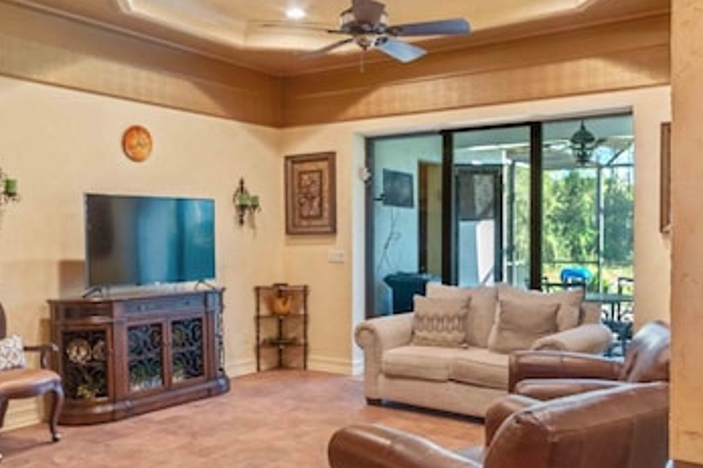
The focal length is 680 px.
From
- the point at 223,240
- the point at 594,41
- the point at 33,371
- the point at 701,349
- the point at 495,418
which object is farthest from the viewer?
the point at 223,240

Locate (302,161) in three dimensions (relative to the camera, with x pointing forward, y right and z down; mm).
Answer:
(7082, -500, -757)

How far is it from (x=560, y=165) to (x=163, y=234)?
345cm

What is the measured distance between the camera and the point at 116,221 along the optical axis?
5.27 metres

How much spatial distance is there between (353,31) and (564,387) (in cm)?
252

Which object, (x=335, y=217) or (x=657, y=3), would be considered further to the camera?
(x=335, y=217)

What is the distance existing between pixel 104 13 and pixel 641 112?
4211 mm

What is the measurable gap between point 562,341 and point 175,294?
10.1ft

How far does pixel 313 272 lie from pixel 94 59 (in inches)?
113

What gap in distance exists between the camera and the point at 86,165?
5472 millimetres

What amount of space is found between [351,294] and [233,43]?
2.63 m

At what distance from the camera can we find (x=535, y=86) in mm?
5712

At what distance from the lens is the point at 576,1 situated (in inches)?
199

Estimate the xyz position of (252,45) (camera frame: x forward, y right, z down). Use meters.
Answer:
(6.19, -0.89, -1.70)

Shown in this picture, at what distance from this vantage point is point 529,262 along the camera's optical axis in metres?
6.08

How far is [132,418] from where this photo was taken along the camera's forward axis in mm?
5150

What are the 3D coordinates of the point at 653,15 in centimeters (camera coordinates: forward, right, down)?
(508, 230, -166)

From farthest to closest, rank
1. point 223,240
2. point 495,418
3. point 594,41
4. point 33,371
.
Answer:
point 223,240
point 594,41
point 33,371
point 495,418

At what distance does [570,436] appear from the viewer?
75.2 inches

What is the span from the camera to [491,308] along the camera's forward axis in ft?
17.7

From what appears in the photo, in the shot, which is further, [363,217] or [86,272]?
[363,217]

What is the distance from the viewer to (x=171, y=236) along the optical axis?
223 inches
